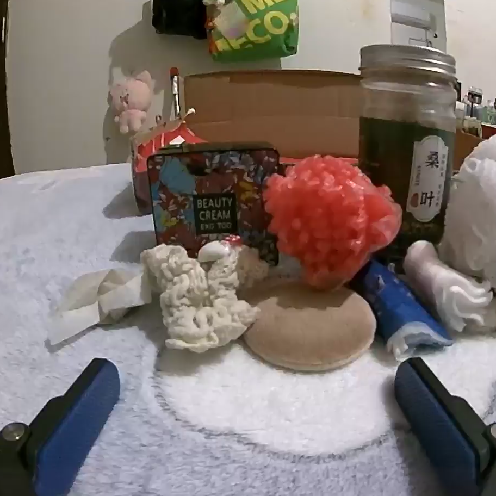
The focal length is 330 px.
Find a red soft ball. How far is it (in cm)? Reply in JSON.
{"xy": [332, 218], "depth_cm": 11.5}
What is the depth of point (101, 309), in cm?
13.1
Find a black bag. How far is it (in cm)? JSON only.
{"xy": [178, 10], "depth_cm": 89.5}
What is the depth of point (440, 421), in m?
0.072
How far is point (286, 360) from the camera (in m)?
0.114
